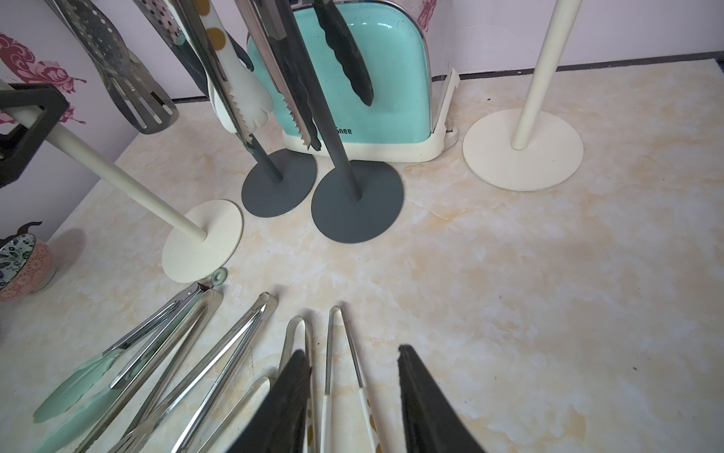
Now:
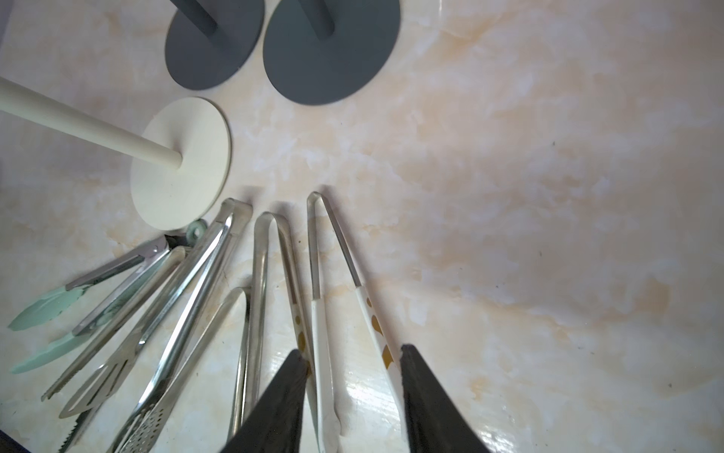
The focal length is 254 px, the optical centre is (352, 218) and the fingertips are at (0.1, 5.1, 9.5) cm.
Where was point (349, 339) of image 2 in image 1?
[348, 438]
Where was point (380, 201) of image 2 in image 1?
[382, 319]
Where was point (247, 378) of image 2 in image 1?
out of view
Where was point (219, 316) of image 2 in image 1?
[241, 402]
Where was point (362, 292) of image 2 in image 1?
[364, 393]
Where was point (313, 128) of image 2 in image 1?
[339, 258]
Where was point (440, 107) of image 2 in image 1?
[427, 259]
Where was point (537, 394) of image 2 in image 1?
out of view
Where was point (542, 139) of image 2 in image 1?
[492, 292]
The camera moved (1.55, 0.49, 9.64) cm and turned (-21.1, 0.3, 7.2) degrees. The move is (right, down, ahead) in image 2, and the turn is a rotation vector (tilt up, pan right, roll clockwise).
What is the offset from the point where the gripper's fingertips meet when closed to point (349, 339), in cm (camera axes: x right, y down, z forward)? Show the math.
Same point in image 1: (348, 438)
Lens distortion: small, but non-square pixels can throw off triangulation
Depth by eye ≈ 19.8 cm
Right of the camera ≈ -0.3 cm
Down from the camera ≈ 8.8 cm
Offset = (right, down, depth) - fingertips = (-0.3, 8.8, 19.8) - (0.1, 5.1, 9.5) = (-0.4, 3.7, 10.3) cm
Between the fingers? no
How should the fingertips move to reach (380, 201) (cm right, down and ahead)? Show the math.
Same point in image 1: (382, 319)
Lens distortion: small, but non-square pixels can throw off triangulation
Depth by eye ≈ 20.6 cm
Right of the camera = (x - centre x) × depth / focal length = (380 - 352) × 20.6 / 254 = 2.3 cm
Down from the camera = (y - centre y) × depth / focal length = (201 - 218) × 20.6 / 254 = -1.4 cm
Offset = (right, down, depth) - fingertips = (2.3, -1.4, 20.6) - (0.1, 5.1, 9.5) = (2.2, -6.5, 11.1) cm
Between the fingers? no
